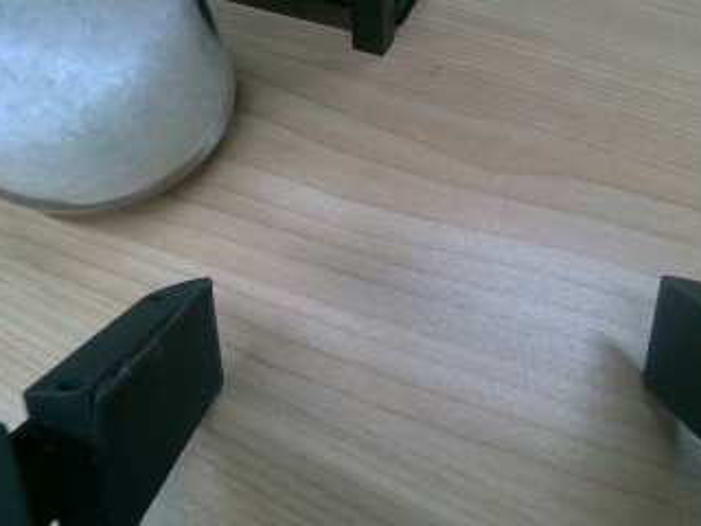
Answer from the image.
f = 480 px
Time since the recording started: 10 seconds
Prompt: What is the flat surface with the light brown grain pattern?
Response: A wooden or wood-effect tabletop

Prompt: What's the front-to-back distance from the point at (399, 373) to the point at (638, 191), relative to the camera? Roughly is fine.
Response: 24 mm

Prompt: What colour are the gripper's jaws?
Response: Black

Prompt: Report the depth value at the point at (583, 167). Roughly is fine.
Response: 160 mm

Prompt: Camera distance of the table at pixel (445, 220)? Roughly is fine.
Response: 152 mm

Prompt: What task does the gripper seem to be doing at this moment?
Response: No clear task can be seen, as the open gripper is just held over a bare patch of the surface.

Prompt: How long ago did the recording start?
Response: The recording started 10 seconds ago.

